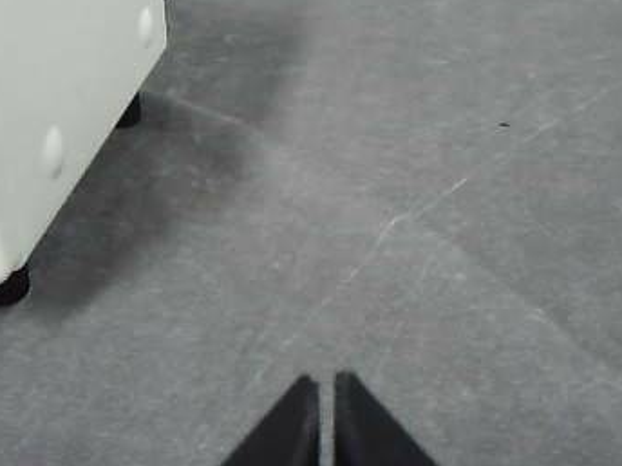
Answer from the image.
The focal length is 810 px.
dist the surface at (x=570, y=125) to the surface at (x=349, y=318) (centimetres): 20.3
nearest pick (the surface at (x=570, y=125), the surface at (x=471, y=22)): surface at (x=570, y=125)
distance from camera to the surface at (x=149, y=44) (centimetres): 40.2
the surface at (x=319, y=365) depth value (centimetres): 29.0
